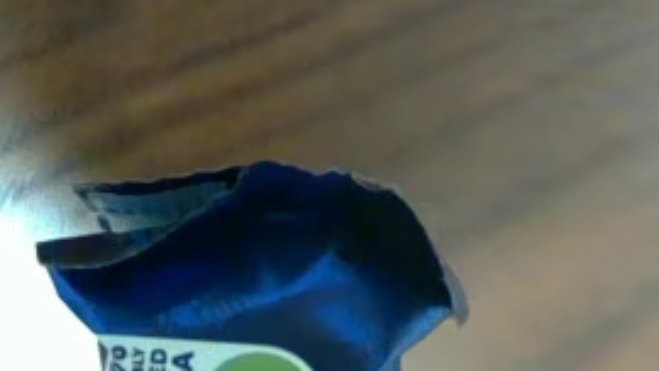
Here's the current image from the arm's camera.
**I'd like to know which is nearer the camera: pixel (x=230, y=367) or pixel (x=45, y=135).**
Pixel (x=230, y=367).

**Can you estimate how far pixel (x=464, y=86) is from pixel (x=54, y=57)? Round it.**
2 inches.

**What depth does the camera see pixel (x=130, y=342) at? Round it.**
2 inches.

